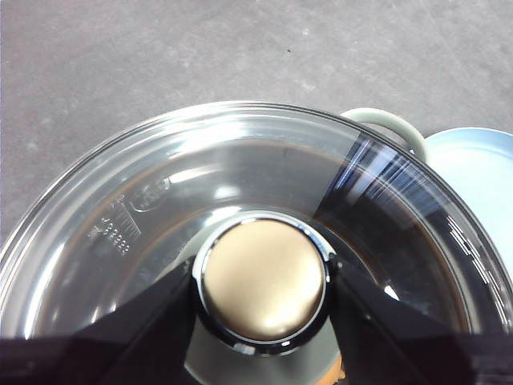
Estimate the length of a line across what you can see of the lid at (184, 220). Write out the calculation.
True span ≈ 23.0 cm
Edge pixels: (22, 220), (475, 220)
Apparent span = 475 - 22 = 453 px
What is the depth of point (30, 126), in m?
0.37
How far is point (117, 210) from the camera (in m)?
0.21
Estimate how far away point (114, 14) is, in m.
0.46
